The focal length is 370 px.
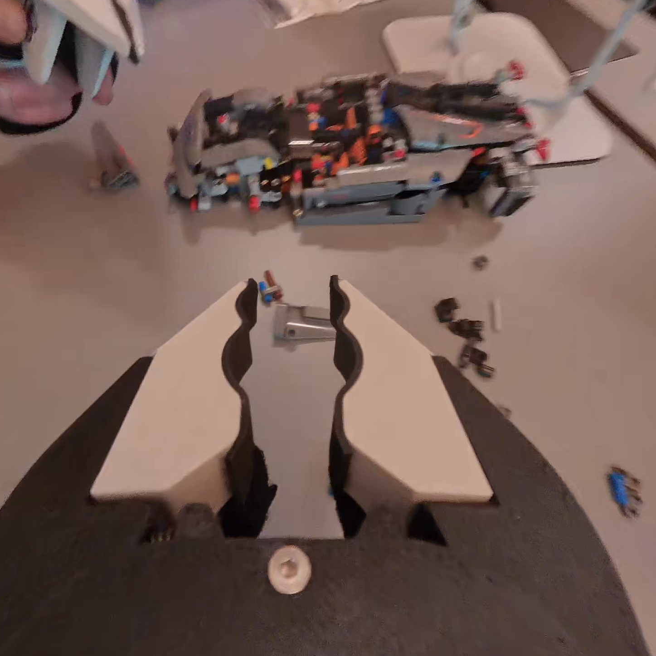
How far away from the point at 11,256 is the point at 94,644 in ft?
0.99

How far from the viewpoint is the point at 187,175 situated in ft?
0.82

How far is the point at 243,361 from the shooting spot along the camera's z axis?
10.2 centimetres

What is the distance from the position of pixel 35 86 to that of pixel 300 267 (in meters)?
0.20

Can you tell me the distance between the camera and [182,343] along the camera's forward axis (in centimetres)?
9.3

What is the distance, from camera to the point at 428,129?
10.03 inches

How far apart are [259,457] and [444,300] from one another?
161 millimetres

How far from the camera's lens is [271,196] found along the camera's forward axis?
271mm

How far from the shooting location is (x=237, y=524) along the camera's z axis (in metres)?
0.20

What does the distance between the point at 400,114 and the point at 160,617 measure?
283mm

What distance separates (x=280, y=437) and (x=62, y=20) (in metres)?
0.24

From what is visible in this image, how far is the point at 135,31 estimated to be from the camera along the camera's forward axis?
160 mm

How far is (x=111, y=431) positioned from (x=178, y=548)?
3.1 cm

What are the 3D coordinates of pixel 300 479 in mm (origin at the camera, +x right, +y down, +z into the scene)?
(-17, 87, 213)

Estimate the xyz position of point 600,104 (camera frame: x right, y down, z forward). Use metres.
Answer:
(0.267, -0.222, 0.383)

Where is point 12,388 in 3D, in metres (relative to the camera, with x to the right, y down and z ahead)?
(-0.197, 0.038, 0.210)

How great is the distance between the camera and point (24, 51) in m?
0.17

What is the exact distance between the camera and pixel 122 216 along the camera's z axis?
26.9 centimetres
